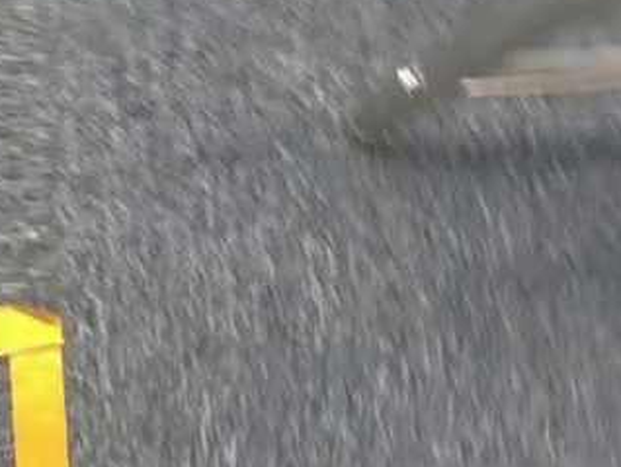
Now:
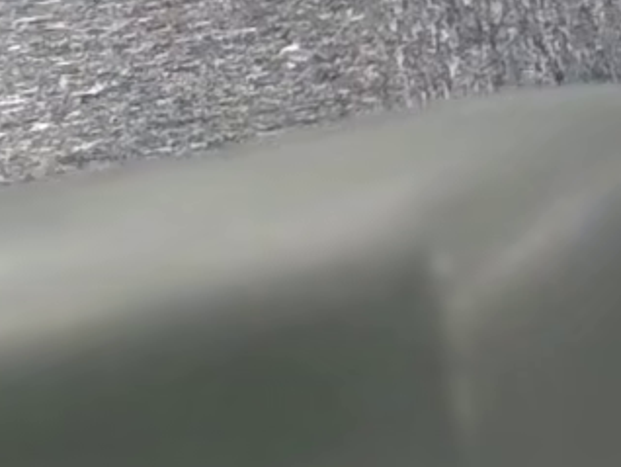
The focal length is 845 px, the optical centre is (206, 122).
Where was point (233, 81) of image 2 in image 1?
out of view
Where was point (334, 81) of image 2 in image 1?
[6, 138]
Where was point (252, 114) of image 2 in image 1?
out of view
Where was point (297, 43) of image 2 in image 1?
out of view
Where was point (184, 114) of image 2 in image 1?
out of view
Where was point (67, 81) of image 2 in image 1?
out of view
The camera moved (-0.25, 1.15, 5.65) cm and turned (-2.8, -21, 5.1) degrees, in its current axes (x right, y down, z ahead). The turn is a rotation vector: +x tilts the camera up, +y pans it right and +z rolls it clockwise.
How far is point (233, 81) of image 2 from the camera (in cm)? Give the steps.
In image 1: out of view, so can't triangulate
Estimated depth ≈ 58.7 cm
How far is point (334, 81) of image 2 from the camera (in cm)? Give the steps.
In image 1: (6, 138)
Lens distortion: small
Corrected for the turn = (6, 138) rotated by (2.8, 21, -5.1) degrees = (320, 100)
Shift in y = 100 − 81 = 19 px
Pixels from centre = 100 − 122 = -22 px
Depth = (focal length × move down − pixels from centre × move ahead) / shift = (845 × 1.15 − (-22) × 5.65) / 19 = (971.75 − (-124.3)) / 19 = 1096.05 / 19 = 57.7 cm
